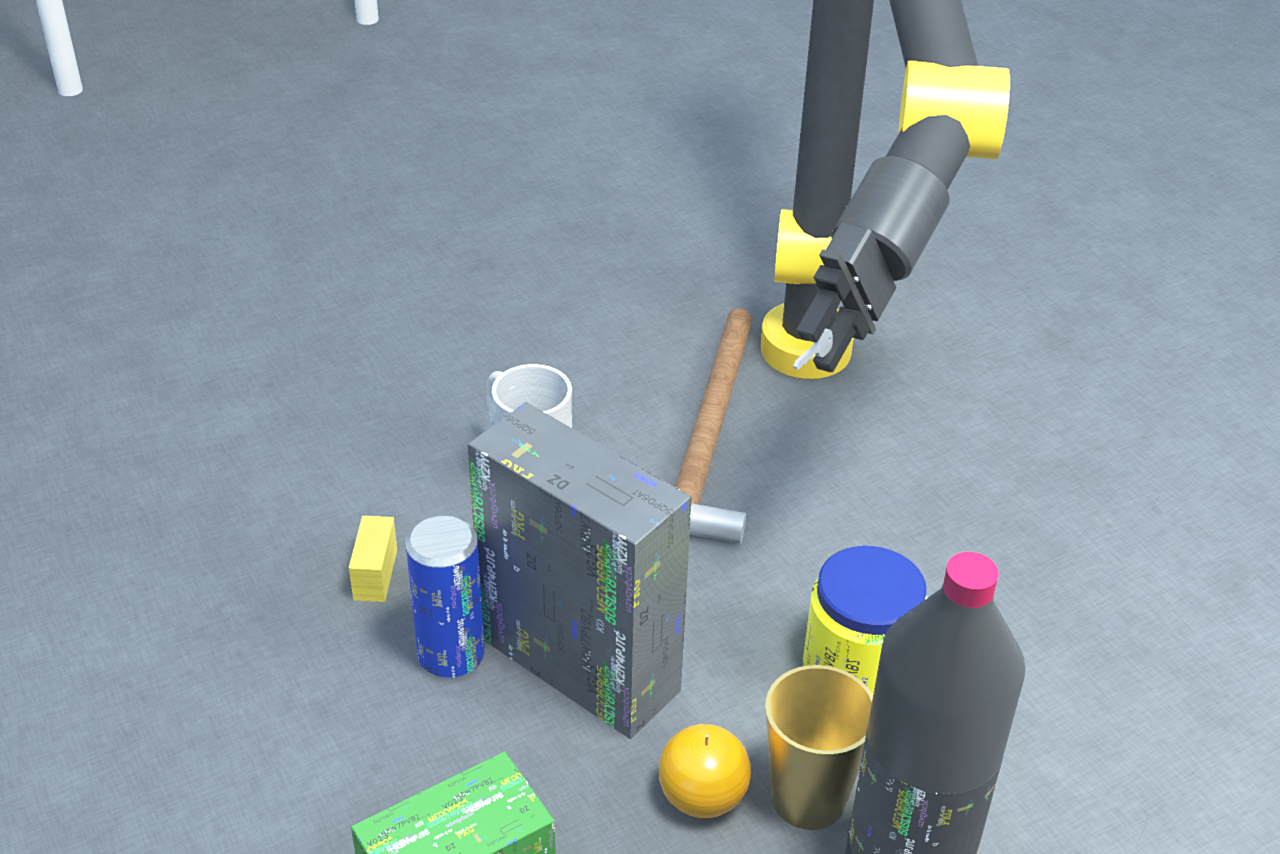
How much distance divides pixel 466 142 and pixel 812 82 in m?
0.574

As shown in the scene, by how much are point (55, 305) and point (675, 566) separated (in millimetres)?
797

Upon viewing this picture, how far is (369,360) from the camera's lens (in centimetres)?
157.5

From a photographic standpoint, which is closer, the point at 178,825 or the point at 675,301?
the point at 178,825

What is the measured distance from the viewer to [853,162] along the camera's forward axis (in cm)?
145.8

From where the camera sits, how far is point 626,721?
122.9 centimetres

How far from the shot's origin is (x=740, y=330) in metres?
1.582

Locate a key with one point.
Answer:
(818,349)

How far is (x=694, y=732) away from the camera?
1173 millimetres

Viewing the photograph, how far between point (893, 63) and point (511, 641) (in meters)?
1.058

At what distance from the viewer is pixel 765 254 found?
1.719m

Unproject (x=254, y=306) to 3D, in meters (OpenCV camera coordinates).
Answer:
(-0.386, -0.121, 1.635)

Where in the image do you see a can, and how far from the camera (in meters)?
(446, 596), 1.215 meters

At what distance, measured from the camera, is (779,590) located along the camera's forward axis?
4.458 ft

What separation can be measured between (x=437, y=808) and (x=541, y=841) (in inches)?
2.88

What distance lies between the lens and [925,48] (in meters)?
1.208

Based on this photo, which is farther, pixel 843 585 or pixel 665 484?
pixel 843 585

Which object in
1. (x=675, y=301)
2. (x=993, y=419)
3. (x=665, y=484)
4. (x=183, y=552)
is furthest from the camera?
(x=675, y=301)

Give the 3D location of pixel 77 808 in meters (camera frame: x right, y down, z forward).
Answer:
(-0.408, 0.277, 1.184)
